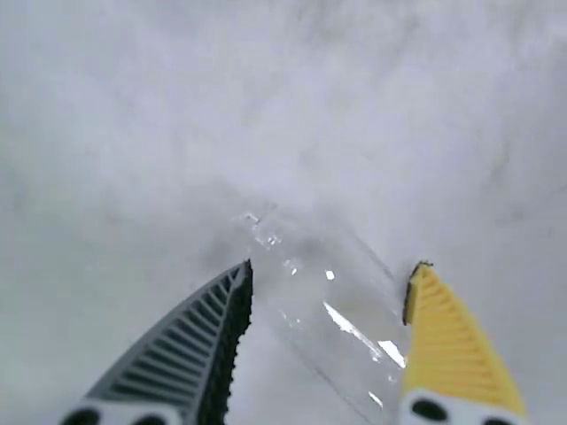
<question>the depth at the point at (x=528, y=233)? A rough figure will do.</question>
<answer>15 cm</answer>
<question>What distance is the point at (x=147, y=150) from the camera at? A rough figure will do.</question>
<answer>14 cm</answer>
<question>how far away is the point at (x=36, y=226) from the camera in this shot
A rough figure will do.</question>
<answer>15 cm</answer>
<question>What distance separates the point at (x=506, y=273) from the point at (x=62, y=296)? A rough figure will do.</question>
<answer>17 cm</answer>
<question>How far is the point at (x=62, y=296) from me, looking through this camera? A rough figure will do.</question>
<answer>15 cm</answer>
<question>How far from the camera would you say the point at (x=506, y=273) is? A rough figure will do.</question>
<answer>15 cm</answer>
<question>What's the distance between the point at (x=57, y=296) and the point at (x=36, y=226)? A rough figure will do.</question>
<answer>3 cm</answer>
<question>distance camera the point at (x=57, y=296)
A rough figure will do.</question>
<answer>15 cm</answer>
